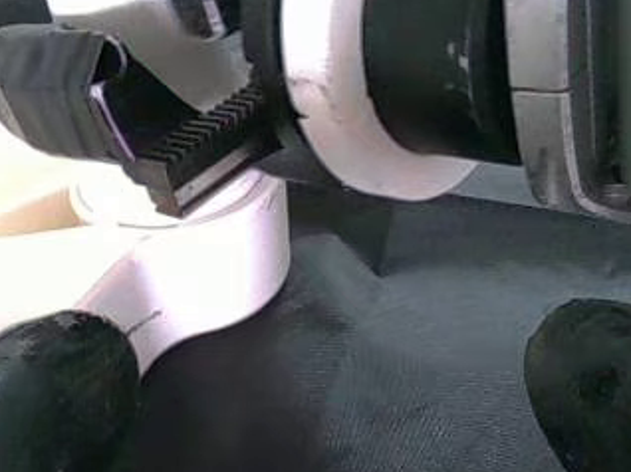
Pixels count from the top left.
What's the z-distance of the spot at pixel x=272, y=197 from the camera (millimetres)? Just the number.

191

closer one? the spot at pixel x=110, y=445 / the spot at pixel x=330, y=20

spot at pixel x=110, y=445

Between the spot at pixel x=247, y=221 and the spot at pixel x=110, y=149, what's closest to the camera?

spot at pixel x=110, y=149

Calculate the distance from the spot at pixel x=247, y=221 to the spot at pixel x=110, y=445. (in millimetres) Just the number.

104

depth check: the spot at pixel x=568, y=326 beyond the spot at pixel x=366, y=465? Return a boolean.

false

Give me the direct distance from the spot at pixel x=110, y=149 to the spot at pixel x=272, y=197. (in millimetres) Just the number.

68

